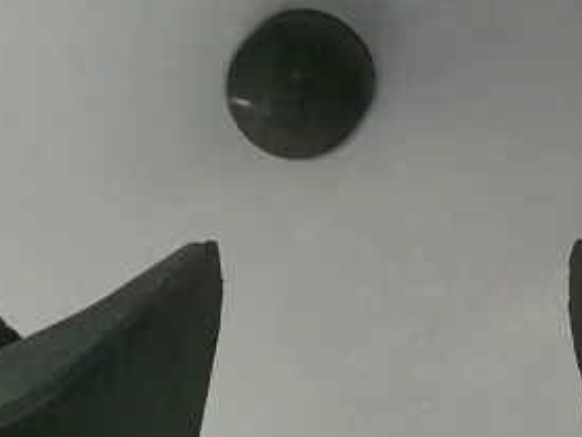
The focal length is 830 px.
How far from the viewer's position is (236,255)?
198 millimetres

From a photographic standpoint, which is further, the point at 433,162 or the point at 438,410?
the point at 438,410

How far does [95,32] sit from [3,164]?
0.137 feet

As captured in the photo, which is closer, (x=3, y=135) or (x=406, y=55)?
(x=406, y=55)

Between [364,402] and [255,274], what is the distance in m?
0.043

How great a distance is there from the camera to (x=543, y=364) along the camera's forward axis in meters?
0.191

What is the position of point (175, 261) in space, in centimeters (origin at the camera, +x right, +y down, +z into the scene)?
(-1.8, 0.7, 13.5)

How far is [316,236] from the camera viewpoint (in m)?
0.191

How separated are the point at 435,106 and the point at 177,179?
0.204 ft

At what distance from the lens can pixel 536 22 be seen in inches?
6.33

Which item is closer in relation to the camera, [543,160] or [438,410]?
[543,160]

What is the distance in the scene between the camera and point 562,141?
6.66 inches

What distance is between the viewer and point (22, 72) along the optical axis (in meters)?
0.192

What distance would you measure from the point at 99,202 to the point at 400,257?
7.2cm

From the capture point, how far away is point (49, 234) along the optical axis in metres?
0.207

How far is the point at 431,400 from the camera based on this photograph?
20.2 cm

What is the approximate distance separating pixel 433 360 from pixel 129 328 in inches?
4.29

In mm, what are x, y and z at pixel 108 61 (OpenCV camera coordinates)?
(-40, -35, 186)

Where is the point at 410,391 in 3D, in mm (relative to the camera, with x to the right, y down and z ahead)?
(30, 42, 202)

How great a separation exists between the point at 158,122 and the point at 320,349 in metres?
0.066

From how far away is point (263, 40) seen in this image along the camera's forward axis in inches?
6.59
